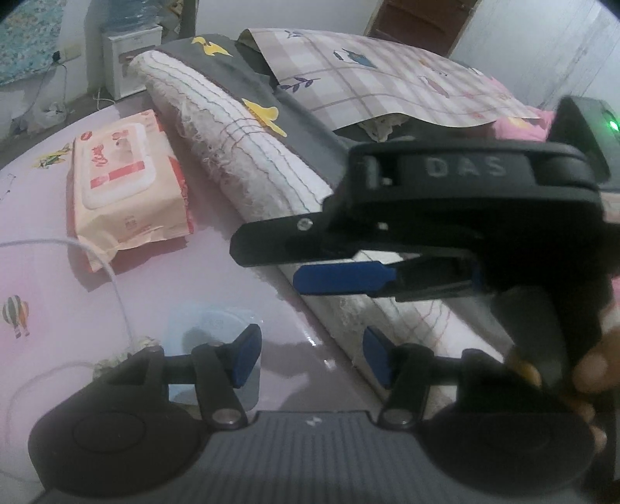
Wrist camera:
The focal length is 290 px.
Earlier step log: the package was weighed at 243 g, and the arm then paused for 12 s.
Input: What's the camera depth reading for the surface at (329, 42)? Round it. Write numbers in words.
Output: Thirty-nine centimetres
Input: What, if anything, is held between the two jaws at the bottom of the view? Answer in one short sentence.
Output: The jaws are open and hold nothing.
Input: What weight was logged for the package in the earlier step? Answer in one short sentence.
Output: The logged weight was 243 g.
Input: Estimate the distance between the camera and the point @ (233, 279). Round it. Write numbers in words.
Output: Twenty-four centimetres
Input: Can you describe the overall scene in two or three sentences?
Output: A gripper camera looks over a pale pink surface with printed decorations, where a soft peach-and-red pack and a thin pale cable lie. Beside them is a thick white padded edge with stitching, next to grey fabric with yellow motifs and a plaid sheet. Another black device marked DAS, with a hand next to it, reaches in from the right, and pale walls and a brown door are in the background.
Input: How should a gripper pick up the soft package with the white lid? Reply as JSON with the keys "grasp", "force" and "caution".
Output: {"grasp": "close the jaws on opposite sides of the pack", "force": "gentle", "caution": "avoid squeezing hard or catching the lid"}
